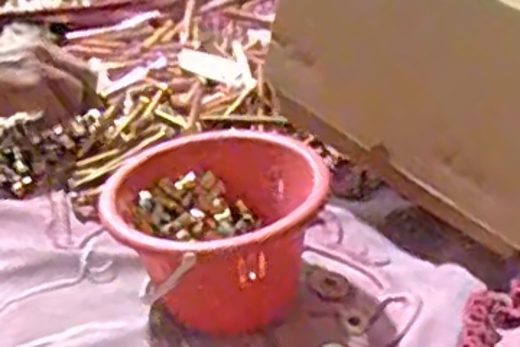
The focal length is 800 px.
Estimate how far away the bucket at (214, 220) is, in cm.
66.1
